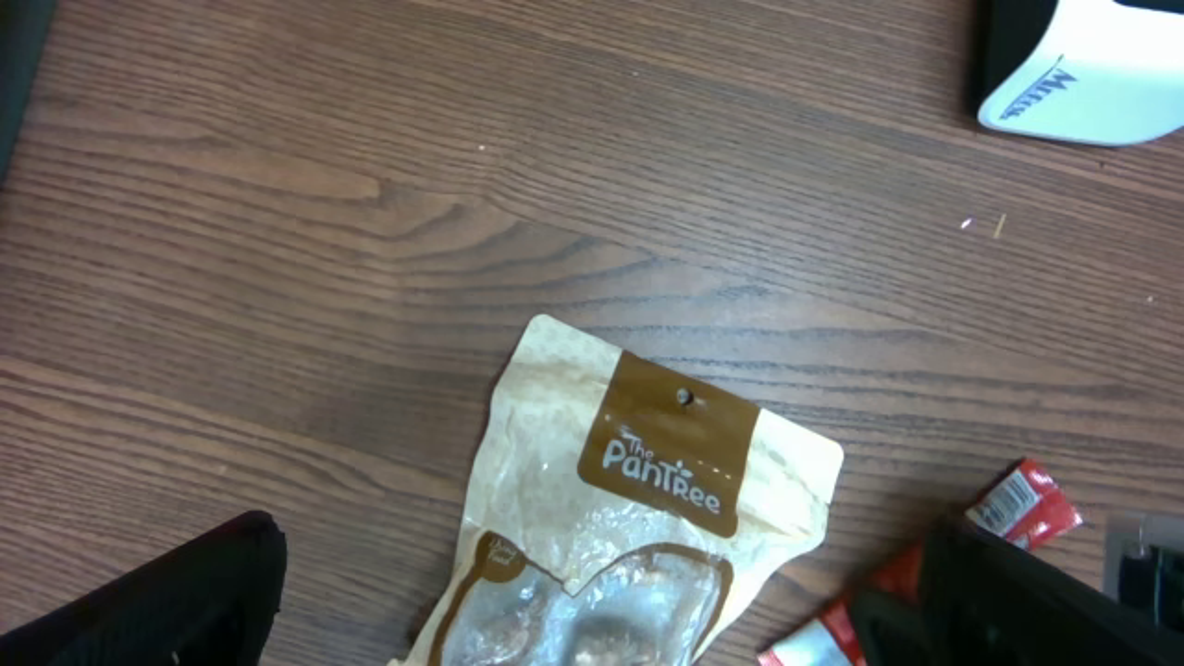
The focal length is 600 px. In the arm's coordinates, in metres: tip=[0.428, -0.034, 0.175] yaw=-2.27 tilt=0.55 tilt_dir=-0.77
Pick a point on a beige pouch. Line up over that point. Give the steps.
Beige pouch: pixel (652, 489)
Going straight down, the gripper lands at: (574, 449)
Offset right in the image ≈ 0.031 m
Offset up in the image ≈ -0.015 m
Image right, in the arm's axes = (cos(yaw), sin(yaw)) = (cos(-2.27), sin(-2.27)) = (-0.644, -0.765)
Image up, in the arm's axes = (-sin(yaw), cos(yaw)) = (0.765, -0.644)
Move = offset right × image right + offset up × image up = 0.031 × (-0.644, -0.765) + (-0.015) × (0.765, -0.644) = (-0.031, -0.014) m
Goal = tip + move = (0.428, -0.034) + (-0.031, -0.014) = (0.397, -0.048) m
Length of the move = √((-0.031)² + (-0.014)²) = 0.034 m
Lined up before moving (within 0.02 m)? 0.034 ≥ 0.02, so no
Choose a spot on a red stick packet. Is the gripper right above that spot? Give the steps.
Red stick packet: pixel (1022, 509)
Going straight down, the gripper lands at: (574, 449)
Offset right in the image ≈ 0.206 m
Offset up in the image ≈ -0.028 m
Image right, in the arm's axes = (cos(yaw), sin(yaw)) = (cos(-2.27), sin(-2.27)) = (-0.644, -0.765)
Image up, in the arm's axes = (-sin(yaw), cos(yaw)) = (0.765, -0.644)
Move = offset right × image right + offset up × image up = 0.206 × (-0.644, -0.765) + (-0.028) × (0.765, -0.644) = (-0.154, -0.140) m
Goal = tip + move = (0.428, -0.034) + (-0.154, -0.140) = (0.274, -0.174) m
Length of the move = √((-0.154)² + (-0.140)²) = 0.208 m
Lined up (within 0.02 m)? 0.208 ≥ 0.02, so no
